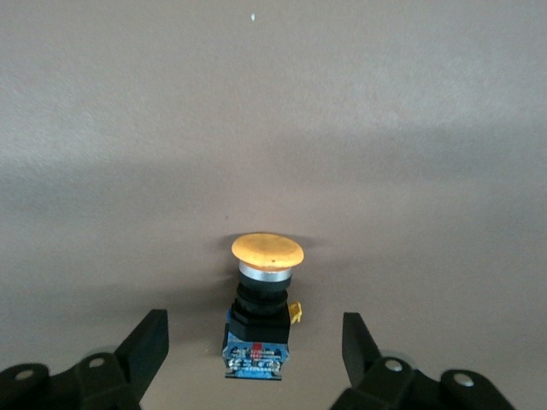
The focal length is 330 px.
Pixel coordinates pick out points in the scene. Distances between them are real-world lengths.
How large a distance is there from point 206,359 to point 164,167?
0.397 ft

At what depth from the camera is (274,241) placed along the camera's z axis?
18.8 centimetres

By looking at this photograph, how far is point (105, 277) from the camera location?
0.629 ft

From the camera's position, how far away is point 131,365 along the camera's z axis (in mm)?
116

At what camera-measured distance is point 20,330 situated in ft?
0.635

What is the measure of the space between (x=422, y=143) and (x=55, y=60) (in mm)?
203

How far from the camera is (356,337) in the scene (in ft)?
0.419

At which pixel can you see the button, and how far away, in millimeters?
[259, 318], 174 millimeters

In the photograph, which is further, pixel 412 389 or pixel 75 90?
pixel 75 90

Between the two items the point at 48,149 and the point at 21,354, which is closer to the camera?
the point at 48,149

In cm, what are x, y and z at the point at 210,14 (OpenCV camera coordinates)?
(-3.4, -10.1, 17.0)

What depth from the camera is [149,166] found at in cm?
18.2

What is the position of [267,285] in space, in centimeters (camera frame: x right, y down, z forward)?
(-0.4, 4.0, 17.2)

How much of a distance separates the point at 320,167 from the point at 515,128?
120 mm

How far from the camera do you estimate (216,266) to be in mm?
196

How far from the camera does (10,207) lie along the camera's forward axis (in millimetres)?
180

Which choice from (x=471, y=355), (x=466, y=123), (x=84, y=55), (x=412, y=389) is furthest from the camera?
(x=471, y=355)

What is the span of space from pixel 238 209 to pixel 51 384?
0.375 feet
